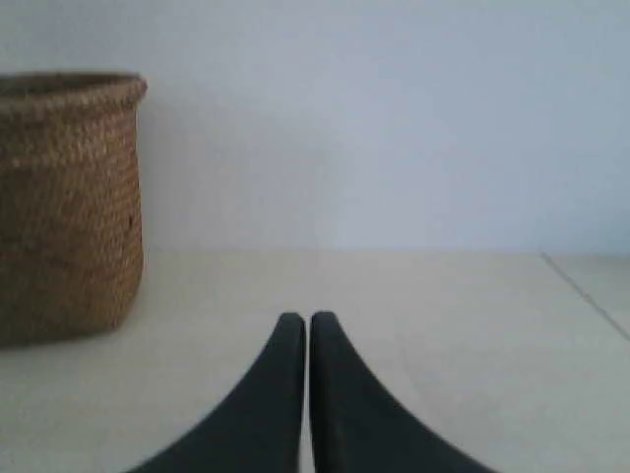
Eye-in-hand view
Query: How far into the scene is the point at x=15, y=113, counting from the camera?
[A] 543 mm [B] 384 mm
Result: B
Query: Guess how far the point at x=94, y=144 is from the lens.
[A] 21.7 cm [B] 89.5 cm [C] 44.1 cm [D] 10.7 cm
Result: C
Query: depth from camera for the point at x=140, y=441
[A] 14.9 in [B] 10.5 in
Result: A
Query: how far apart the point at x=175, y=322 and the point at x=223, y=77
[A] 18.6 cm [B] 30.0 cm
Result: B
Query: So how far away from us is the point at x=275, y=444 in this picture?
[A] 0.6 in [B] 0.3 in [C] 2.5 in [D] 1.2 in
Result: C
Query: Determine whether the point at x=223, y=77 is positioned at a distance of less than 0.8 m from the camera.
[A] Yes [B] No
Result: A
